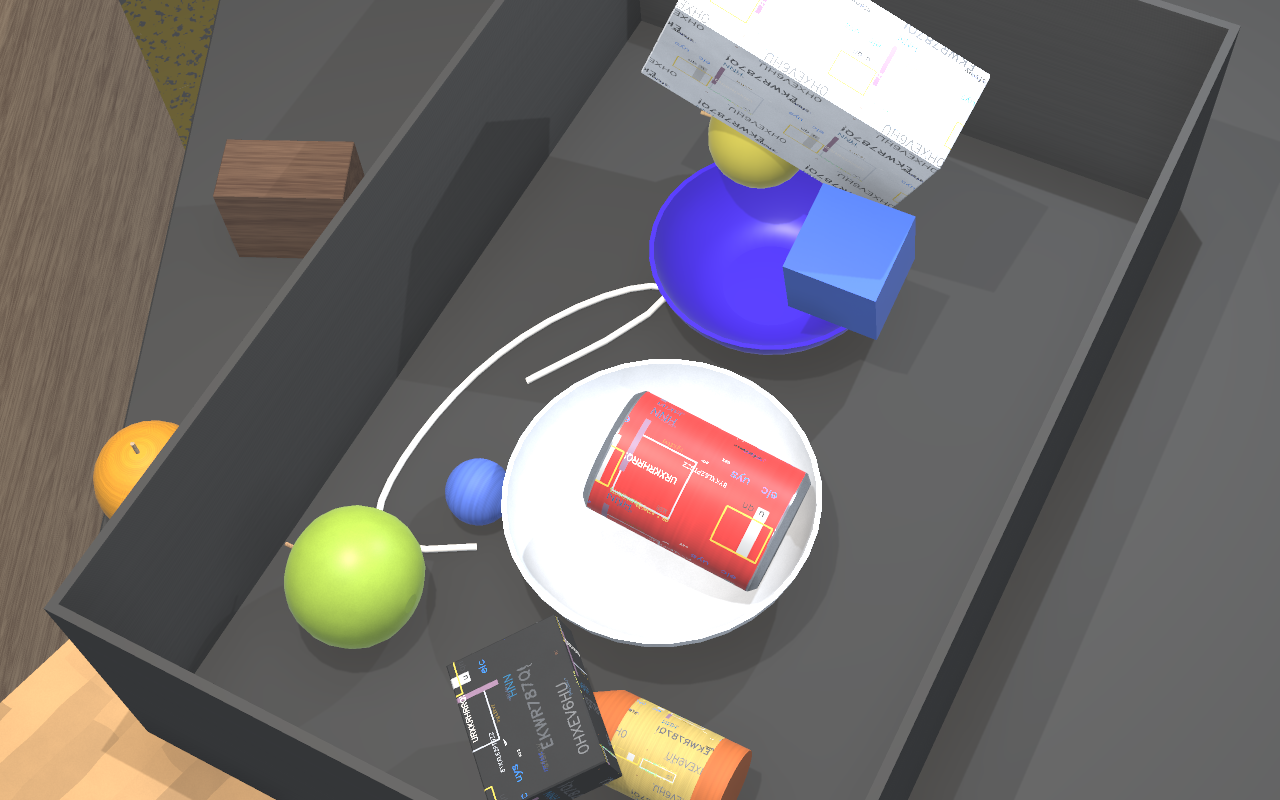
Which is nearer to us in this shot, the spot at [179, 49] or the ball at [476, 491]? the ball at [476, 491]
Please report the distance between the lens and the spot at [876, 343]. 110.7 centimetres
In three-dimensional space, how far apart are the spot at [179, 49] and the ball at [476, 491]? 139.5 centimetres
